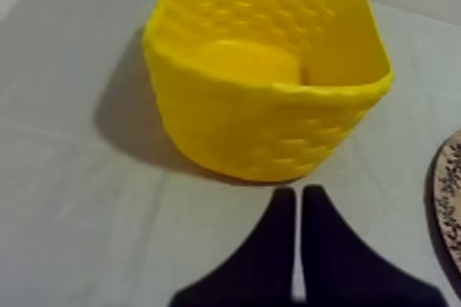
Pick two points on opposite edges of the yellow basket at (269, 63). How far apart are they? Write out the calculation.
Physical span: about 17.6 cm
Edges: (153, 13), (361, 117)
Span in the image = sqrt((361 - 153)^2 + (117 - 13)^2) = 233 px
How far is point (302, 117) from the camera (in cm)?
29.5
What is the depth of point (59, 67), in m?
0.41
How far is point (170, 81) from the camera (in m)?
0.29
